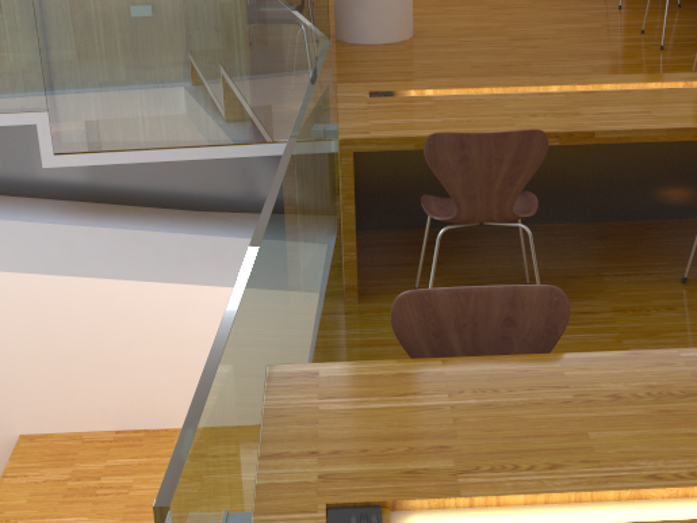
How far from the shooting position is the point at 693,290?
13.9 ft

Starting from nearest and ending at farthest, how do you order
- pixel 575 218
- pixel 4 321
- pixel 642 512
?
1. pixel 642 512
2. pixel 575 218
3. pixel 4 321

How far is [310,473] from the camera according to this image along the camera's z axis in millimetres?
2094

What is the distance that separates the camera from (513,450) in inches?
84.2

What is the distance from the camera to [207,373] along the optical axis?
2.10m

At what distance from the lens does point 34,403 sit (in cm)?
935

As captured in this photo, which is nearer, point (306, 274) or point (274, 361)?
point (274, 361)

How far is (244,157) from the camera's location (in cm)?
503

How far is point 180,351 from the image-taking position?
30.2 feet

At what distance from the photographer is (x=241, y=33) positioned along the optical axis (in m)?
4.60

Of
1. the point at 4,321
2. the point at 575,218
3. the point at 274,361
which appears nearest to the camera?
the point at 274,361

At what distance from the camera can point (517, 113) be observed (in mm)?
4219

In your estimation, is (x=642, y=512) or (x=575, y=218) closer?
(x=642, y=512)

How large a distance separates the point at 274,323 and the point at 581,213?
232cm

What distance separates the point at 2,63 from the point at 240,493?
2738mm

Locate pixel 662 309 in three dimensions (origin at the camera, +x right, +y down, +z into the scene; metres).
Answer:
(1.08, 0.17, 4.09)

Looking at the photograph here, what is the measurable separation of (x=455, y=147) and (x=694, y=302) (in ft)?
3.58

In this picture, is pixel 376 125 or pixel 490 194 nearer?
pixel 490 194

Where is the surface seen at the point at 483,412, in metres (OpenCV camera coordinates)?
(0.26, 0.29, 2.27)

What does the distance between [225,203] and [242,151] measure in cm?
40

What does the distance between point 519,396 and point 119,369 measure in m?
7.26

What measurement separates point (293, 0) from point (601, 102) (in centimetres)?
122

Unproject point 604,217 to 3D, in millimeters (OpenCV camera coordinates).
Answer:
(1050, -180, 4893)
